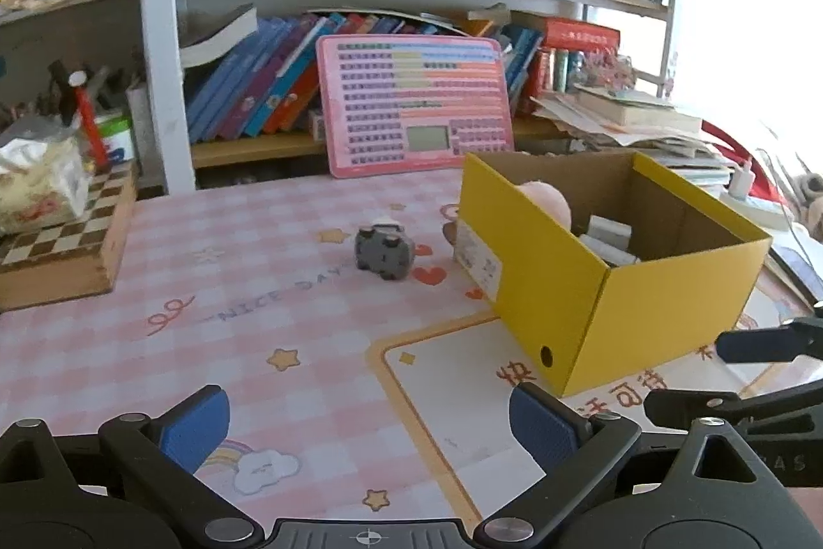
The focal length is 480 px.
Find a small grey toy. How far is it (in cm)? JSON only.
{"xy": [385, 250], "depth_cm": 46.2}
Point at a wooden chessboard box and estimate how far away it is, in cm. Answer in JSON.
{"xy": [66, 262], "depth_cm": 40.9}
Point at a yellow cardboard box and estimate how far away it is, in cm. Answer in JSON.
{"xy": [590, 323], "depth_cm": 29.9}
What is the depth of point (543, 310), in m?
0.356
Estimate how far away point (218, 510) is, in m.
0.064
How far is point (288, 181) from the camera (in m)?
0.679
